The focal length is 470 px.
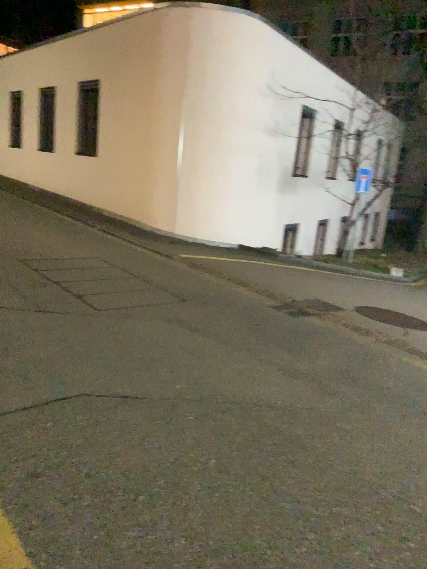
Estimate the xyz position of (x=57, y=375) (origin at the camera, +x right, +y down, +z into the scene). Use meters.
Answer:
(-1.10, 0.69, 3.36)

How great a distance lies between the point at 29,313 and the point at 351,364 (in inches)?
120

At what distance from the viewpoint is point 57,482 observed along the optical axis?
231 cm

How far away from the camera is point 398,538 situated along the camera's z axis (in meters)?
2.28

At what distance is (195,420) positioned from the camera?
10.0 ft

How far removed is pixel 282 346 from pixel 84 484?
2643 millimetres

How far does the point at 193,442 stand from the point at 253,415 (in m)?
0.57

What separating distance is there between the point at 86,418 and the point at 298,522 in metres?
1.37

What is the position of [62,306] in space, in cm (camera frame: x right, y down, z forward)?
(-151, 29, 475)

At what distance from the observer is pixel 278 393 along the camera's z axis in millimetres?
3611

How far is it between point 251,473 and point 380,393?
5.60 feet

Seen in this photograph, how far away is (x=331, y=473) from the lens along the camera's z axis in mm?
2701

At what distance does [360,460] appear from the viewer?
9.44 ft

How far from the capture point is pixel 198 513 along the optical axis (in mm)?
2242

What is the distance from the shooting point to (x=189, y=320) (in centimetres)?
494

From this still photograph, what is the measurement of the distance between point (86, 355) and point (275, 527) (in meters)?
2.08

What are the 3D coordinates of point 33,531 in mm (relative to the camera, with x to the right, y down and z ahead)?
(-762, 1075, 2006)

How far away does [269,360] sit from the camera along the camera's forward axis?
422cm
